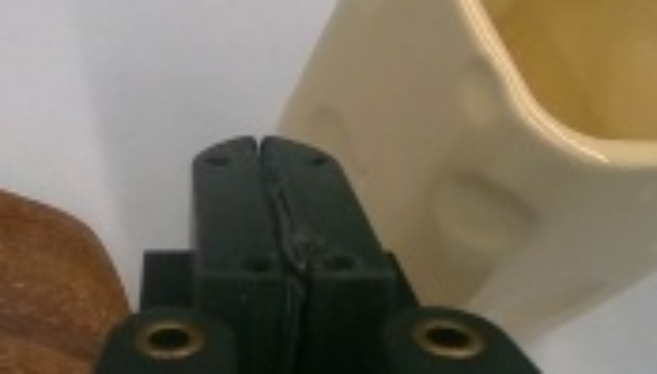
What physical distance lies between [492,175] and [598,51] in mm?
91

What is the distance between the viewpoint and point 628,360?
0.268m

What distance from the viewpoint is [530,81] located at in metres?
0.250

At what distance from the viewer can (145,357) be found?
6.8 cm

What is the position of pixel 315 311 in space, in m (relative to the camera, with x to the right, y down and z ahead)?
(-0.002, 0.012, 0.080)

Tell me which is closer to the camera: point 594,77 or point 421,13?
point 421,13

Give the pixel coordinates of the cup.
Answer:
(564, 119)

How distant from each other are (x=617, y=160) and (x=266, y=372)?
0.091 metres

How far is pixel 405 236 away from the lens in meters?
0.184

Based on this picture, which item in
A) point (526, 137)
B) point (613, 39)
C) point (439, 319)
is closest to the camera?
point (439, 319)

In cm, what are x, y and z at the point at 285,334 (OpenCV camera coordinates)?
(-0.4, 1.4, 8.0)

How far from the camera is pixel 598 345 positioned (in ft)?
0.876

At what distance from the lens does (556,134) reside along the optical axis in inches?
5.81

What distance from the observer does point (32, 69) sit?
0.247 metres

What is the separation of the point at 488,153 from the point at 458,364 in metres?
0.090

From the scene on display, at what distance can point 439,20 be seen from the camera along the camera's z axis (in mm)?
163
